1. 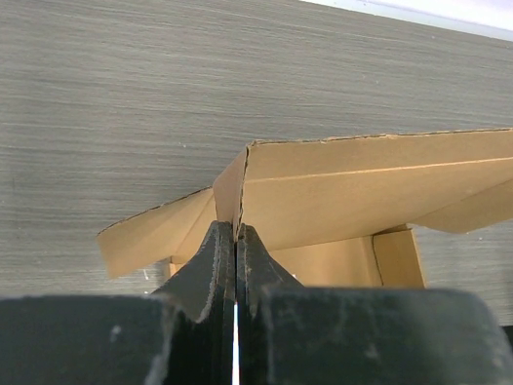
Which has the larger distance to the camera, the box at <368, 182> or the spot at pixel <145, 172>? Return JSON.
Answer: {"result": "spot at pixel <145, 172>"}
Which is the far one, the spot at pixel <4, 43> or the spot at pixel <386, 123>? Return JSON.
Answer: {"result": "spot at pixel <386, 123>"}
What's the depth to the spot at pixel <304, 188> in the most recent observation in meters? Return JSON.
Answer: {"result_m": 0.214}
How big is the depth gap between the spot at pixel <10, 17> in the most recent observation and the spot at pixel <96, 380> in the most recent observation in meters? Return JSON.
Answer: {"result_m": 0.368}
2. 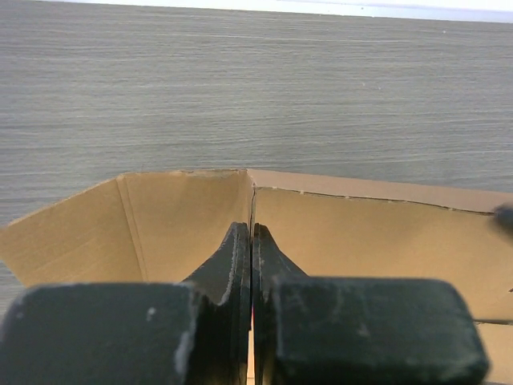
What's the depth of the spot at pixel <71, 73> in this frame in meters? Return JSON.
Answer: {"result_m": 0.346}
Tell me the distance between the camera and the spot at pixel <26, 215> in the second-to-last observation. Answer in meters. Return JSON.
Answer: {"result_m": 0.361}
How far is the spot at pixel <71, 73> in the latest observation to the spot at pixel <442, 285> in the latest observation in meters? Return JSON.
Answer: {"result_m": 0.411}
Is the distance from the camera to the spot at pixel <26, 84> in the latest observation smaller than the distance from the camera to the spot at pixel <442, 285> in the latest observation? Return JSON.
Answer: {"result": false}
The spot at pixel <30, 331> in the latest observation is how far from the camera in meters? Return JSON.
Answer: {"result_m": 0.031}
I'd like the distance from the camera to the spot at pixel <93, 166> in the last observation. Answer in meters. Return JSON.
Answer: {"result_m": 0.322}
